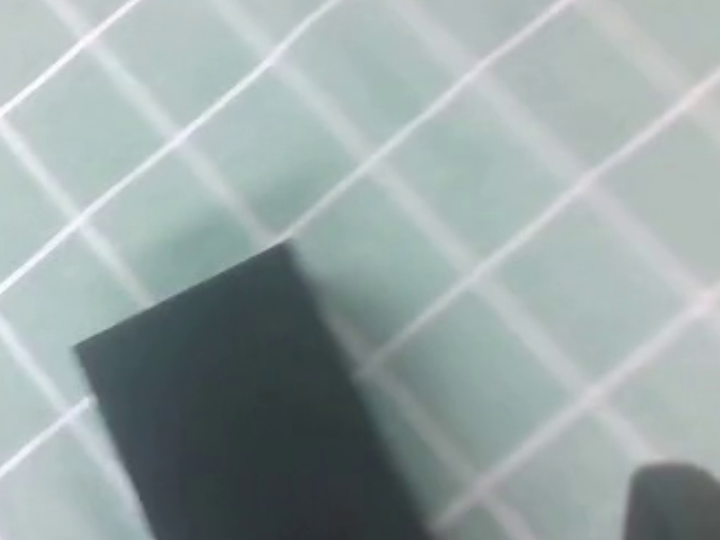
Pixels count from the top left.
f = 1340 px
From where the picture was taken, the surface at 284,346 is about 370 mm away.
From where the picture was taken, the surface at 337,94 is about 429 mm away.
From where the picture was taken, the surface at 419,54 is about 430 mm away.
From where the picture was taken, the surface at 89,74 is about 441 mm away.
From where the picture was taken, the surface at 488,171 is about 417 mm away.
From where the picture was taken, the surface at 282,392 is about 367 mm away.
